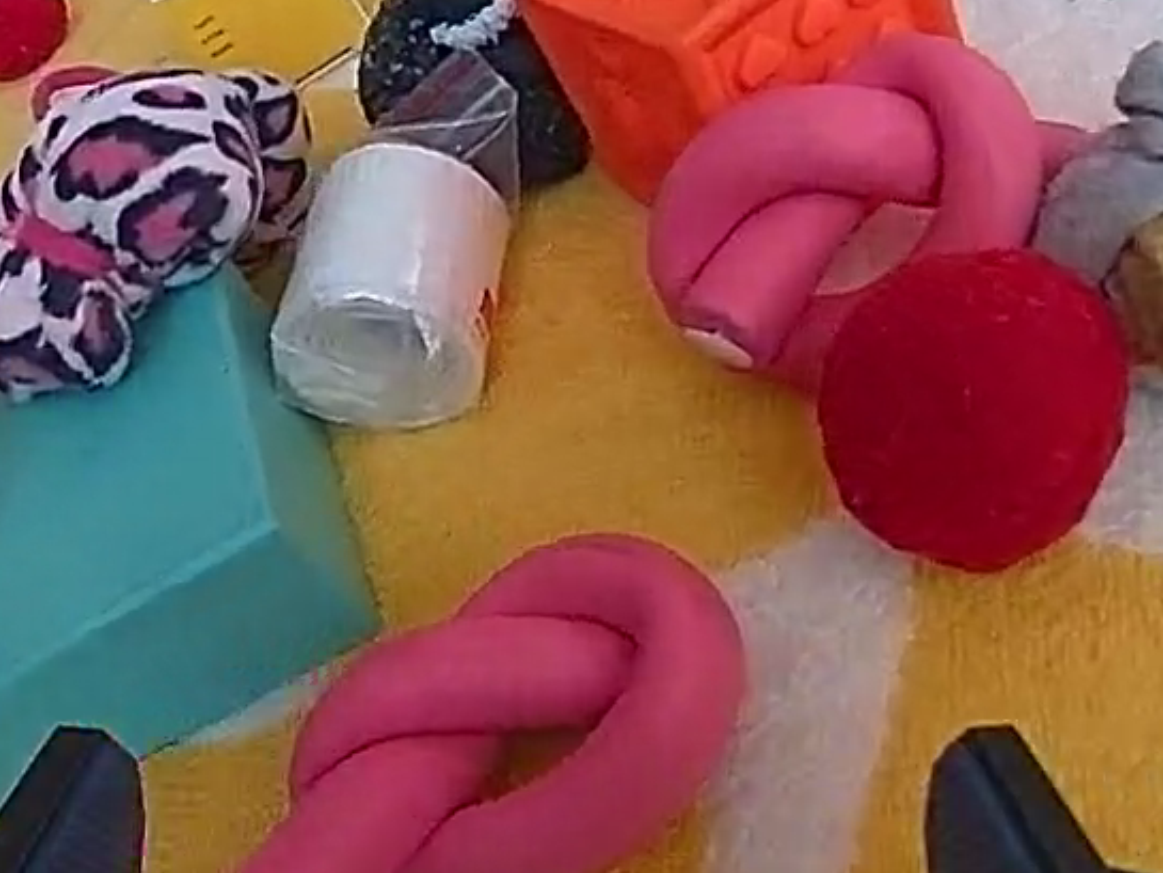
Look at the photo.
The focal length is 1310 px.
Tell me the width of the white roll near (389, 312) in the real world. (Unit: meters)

0.035 m

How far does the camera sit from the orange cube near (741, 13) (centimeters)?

19.0 cm

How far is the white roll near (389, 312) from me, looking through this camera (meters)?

0.213 m

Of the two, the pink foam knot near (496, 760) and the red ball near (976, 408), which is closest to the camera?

the red ball

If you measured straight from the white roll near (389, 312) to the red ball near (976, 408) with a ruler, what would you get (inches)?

3.9 in

